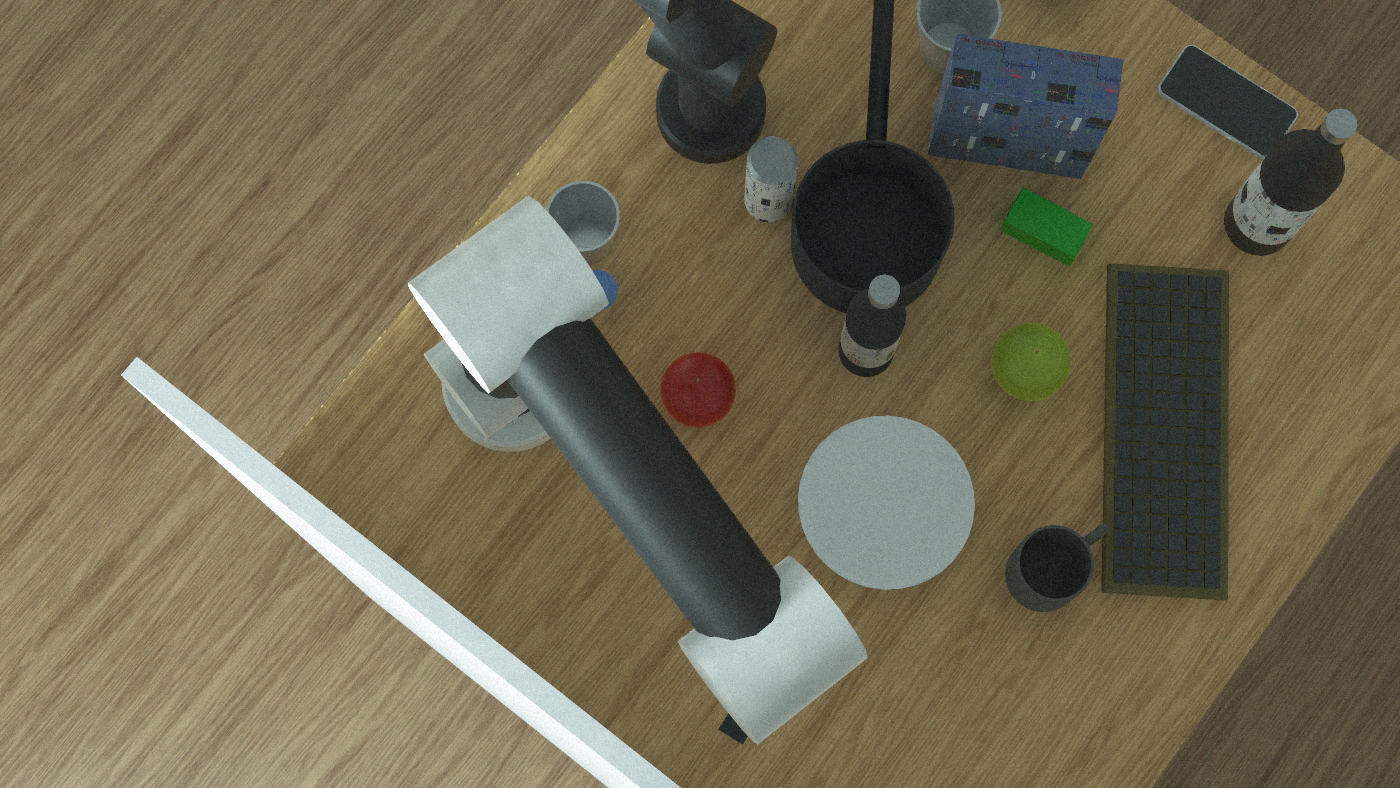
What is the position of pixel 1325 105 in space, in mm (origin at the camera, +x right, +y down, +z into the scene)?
(971, -448, 3216)

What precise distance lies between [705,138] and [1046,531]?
0.560 meters

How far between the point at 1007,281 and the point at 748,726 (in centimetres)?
73.8

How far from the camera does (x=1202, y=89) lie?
2.294 m

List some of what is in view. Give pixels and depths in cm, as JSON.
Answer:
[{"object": "bottle", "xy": [1289, 185], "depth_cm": 207.0}, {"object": "keyboard", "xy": [1166, 432], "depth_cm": 219.4}]

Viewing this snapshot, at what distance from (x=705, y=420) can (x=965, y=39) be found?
47.2 cm

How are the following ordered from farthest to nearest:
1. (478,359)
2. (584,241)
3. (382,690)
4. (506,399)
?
1. (382,690)
2. (584,241)
3. (506,399)
4. (478,359)

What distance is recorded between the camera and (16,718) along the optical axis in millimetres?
2994

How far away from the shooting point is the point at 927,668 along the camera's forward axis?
2.153m

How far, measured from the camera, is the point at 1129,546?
2168mm

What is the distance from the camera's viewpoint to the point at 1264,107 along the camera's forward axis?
90.12 inches

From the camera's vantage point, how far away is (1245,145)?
7.477ft

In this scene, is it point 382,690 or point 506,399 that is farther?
point 382,690

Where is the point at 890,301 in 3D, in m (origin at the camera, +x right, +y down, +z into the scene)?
(0.184, -0.090, 2.005)

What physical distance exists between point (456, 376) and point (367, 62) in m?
1.305

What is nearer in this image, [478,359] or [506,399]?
[478,359]

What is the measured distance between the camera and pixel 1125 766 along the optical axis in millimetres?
2129

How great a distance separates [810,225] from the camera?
2261 mm
